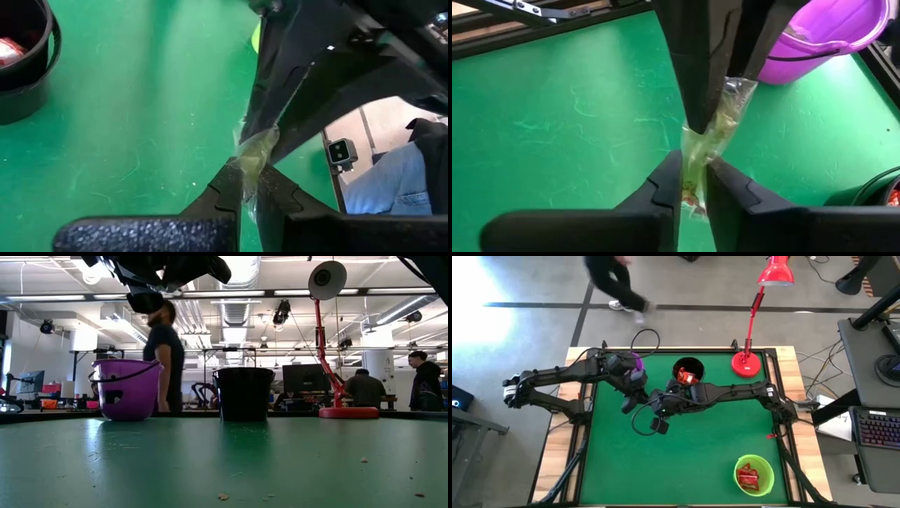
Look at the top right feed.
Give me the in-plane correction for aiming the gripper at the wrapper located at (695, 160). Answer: 0.1 cm left, 0.2 cm up
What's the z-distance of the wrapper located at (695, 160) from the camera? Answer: 10.7 cm
